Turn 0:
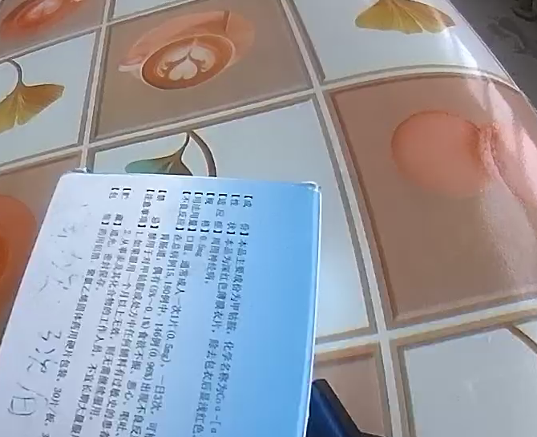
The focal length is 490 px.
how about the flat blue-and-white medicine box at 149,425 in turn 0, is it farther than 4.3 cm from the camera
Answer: yes
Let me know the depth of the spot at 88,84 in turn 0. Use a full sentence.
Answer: Measured from the camera, the spot at 88,84 in turn 0 is 21.1 cm away.
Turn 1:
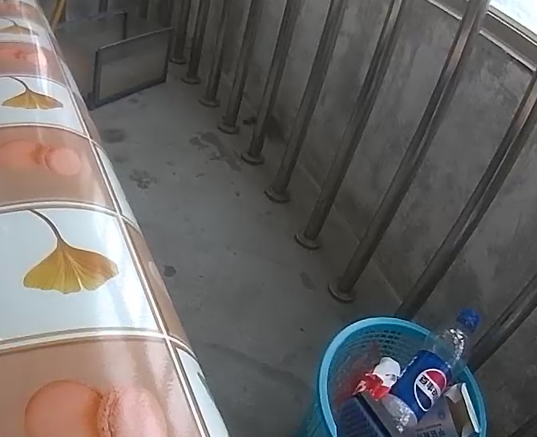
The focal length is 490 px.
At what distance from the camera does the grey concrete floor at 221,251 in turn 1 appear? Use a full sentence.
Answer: Measured from the camera, the grey concrete floor at 221,251 in turn 1 is 99.9 cm away.
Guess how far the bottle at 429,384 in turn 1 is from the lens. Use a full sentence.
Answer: Along the camera's viewing axis, the bottle at 429,384 in turn 1 is 57.4 cm out.
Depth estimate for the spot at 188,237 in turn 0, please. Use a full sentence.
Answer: The depth of the spot at 188,237 in turn 0 is 10.5 cm.
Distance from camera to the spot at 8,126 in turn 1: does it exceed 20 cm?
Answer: yes
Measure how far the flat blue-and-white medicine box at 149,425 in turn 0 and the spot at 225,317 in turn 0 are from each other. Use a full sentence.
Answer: A straight line from the flat blue-and-white medicine box at 149,425 in turn 0 to the spot at 225,317 in turn 0 would be 2.6 cm long.
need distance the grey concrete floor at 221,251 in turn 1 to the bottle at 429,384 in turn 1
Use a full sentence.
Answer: Between the grey concrete floor at 221,251 in turn 1 and the bottle at 429,384 in turn 1, the distance is 54.0 cm.
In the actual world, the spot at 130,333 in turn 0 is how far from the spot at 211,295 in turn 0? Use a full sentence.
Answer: A straight line from the spot at 130,333 in turn 0 to the spot at 211,295 in turn 0 would be 1.8 cm long.
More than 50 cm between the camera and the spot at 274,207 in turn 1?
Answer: yes
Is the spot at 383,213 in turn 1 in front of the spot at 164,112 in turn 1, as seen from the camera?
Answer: yes
